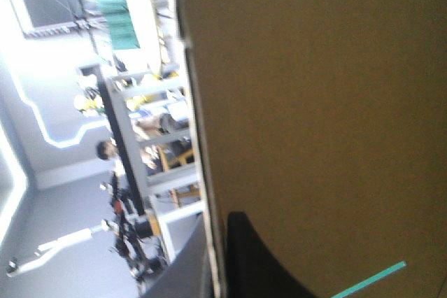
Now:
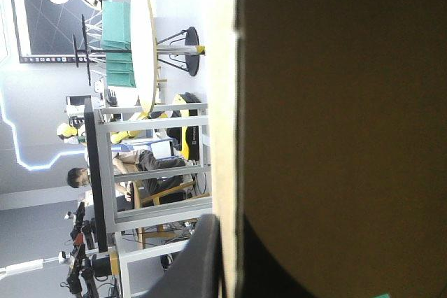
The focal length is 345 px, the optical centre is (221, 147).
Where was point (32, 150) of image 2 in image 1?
[57, 128]
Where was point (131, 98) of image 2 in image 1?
[138, 60]
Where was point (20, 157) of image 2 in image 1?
[47, 135]
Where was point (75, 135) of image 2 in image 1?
[94, 107]
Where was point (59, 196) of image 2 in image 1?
[92, 169]
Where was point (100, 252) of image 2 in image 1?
[139, 216]
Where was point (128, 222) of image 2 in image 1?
[160, 185]
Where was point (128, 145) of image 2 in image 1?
[145, 110]
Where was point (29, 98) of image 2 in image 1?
[42, 78]
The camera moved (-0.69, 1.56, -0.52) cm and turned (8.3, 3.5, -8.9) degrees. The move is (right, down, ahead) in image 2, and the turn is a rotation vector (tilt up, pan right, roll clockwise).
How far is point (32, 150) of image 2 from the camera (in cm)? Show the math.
Same point in image 1: (57, 128)
Lens distortion: small
Corrected for the turn = (57, 128) rotated by (-8.3, -3.5, 8.9) degrees = (32, 150)
Disparity in x = 32 − 32 = 0 px, too small to triangulate
Depth by eye ≈ 492.5 cm
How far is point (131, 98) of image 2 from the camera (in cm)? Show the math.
Same point in image 1: (138, 60)
Lens distortion: small
Corrected for the turn = (138, 60) rotated by (-8.3, -3.5, 8.9) degrees = (129, 97)
Disparity in x = 129 − 131 = -2 px, too small to triangulate
Depth by eye ≈ 352.3 cm
